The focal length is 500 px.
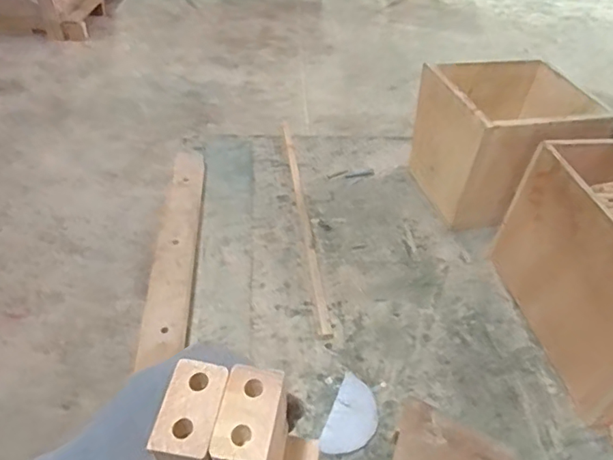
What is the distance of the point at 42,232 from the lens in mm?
2027

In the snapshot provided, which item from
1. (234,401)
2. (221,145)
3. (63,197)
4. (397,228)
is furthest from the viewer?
(63,197)

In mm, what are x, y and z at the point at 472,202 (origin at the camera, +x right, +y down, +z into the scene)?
(299, -50, 897)

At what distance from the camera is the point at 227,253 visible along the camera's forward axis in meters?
0.84

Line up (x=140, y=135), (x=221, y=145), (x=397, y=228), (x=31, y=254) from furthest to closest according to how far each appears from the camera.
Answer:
(x=140, y=135), (x=31, y=254), (x=221, y=145), (x=397, y=228)

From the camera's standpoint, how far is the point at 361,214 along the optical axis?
950 mm

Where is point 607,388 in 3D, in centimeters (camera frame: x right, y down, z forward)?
(38.0, 20.0, 62.8)

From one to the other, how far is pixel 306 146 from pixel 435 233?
353mm

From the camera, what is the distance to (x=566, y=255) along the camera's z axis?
2.301 ft

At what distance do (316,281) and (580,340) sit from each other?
1.277 ft

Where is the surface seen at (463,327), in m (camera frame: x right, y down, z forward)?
(0.243, 0.150, 0.771)

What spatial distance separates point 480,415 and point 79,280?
1516mm

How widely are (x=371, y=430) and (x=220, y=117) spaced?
7.368 ft

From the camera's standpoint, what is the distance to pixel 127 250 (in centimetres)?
190.4

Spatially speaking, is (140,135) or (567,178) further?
(140,135)

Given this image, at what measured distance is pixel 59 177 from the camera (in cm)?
221.8

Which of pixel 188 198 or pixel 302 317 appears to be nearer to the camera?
pixel 302 317

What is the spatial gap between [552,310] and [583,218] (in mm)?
157

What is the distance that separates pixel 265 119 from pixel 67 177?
3.568ft

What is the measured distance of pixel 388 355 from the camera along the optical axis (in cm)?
72.0

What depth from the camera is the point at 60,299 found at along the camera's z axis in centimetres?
172.8

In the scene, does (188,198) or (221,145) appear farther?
(221,145)

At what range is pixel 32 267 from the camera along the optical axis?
5.995ft
